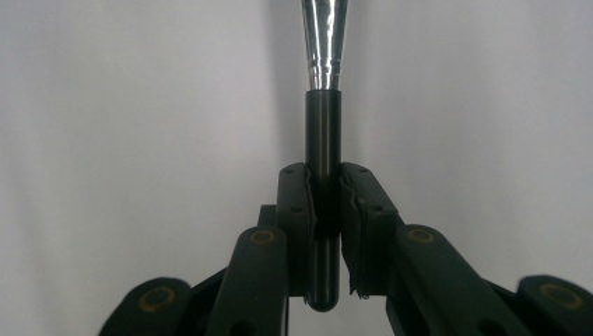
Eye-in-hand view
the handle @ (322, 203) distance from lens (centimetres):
8.9
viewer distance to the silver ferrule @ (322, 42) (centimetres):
8.0
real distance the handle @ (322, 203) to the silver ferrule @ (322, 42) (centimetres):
4.4
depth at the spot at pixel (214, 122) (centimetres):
12.7
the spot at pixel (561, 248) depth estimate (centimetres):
12.8
